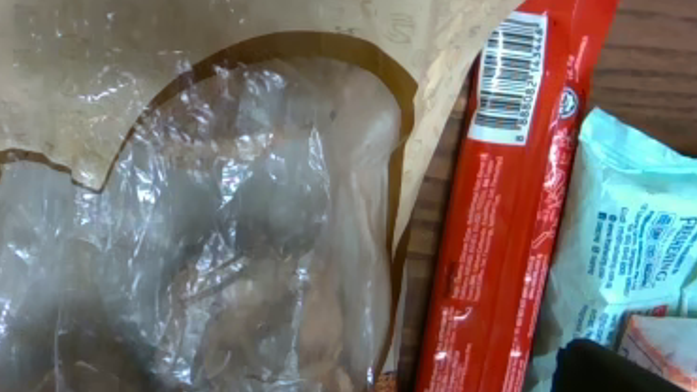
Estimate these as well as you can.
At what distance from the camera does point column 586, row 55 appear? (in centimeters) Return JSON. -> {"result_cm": 16}
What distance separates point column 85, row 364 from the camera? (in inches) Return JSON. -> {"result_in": 5}
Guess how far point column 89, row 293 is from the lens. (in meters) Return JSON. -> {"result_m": 0.13}
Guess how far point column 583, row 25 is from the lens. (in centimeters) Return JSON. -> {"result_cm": 16}
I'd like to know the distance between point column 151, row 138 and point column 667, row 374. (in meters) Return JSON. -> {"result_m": 0.13}
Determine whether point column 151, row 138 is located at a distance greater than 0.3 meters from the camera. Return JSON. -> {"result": false}
